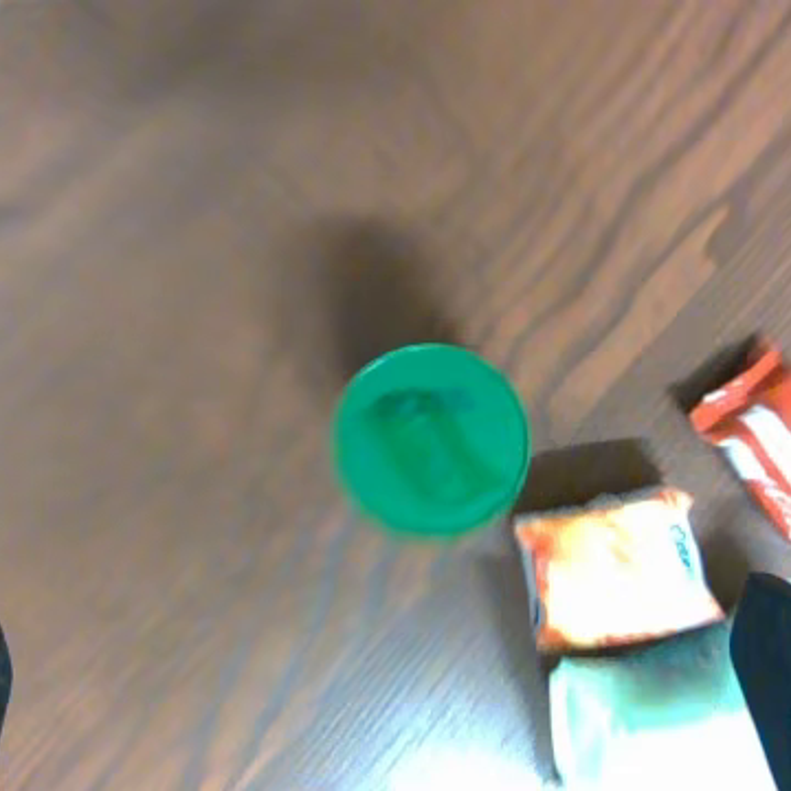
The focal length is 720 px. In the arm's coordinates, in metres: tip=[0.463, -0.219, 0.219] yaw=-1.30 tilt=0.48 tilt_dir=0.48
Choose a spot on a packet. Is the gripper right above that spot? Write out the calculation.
Packet: at (767, 418)
Spot straight below the gripper: (402, 515)
Error right in the image ≈ 0.146 m
Error up in the image ≈ 0.034 m
Image right, in the arm's axes = (cos(yaw), sin(yaw)) = (cos(-1.30), sin(-1.30)) = (0.267, -0.964)
Image up, in the arm's axes = (-sin(yaw), cos(yaw)) = (0.964, 0.267)
Move = error right × image right + error up × image up = 0.146 × (0.267, -0.964) + 0.034 × (0.964, 0.267) = (0.072, -0.132) m
New position = tip + move = (0.463, -0.219) + (0.072, -0.132) = (0.535, -0.351) m
Length of the move = √(0.072² + (-0.132)²) = 0.150 m
Lined up (within 0.02 m)? 0.150 ≥ 0.02, so no
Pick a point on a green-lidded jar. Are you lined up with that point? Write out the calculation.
Green-lidded jar: at (431, 438)
Spot straight below the gripper: (402, 515)
Error right in the image ≈ 0.009 m
Error up in the image ≈ 0.026 m
Image right, in the arm's axes = (cos(yaw), sin(yaw)) = (cos(-1.30), sin(-1.30)) = (0.267, -0.964)
Image up, in the arm's axes = (-sin(yaw), cos(yaw)) = (0.964, 0.267)
Move = error right × image right + error up × image up = 0.009 × (0.267, -0.964) + 0.026 × (0.964, 0.267) = (0.027, -0.002) m
New position = tip + move = (0.463, -0.219) + (0.027, -0.002) = (0.490, -0.221) m
Length of the move = √(0.027² + (-0.002)²) = 0.027 m
Lined up (within 0.02 m)? 0.027 ≥ 0.02, so no
